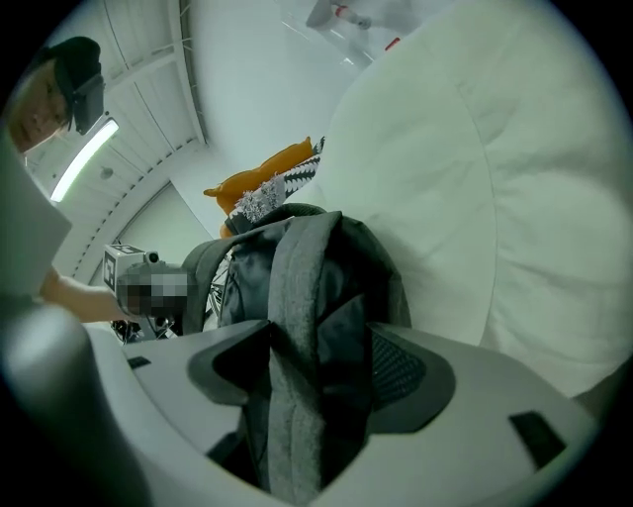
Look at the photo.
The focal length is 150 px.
Compute the depth of the point at (368, 214) in camera coordinates.
Options: 15 cm | 32 cm
=> 15 cm
Distance from camera: which is greater, the point at (188, 233) or the point at (262, 190)?
Options: the point at (262, 190) | the point at (188, 233)
=> the point at (188, 233)
How far from the camera would you say the point at (368, 168) is?
Options: 32 cm | 14 cm | 21 cm | 9 cm
=> 14 cm
Quick one: the point at (194, 171) or the point at (429, 245), which is farther out from the camera?
Options: the point at (429, 245) | the point at (194, 171)
=> the point at (194, 171)
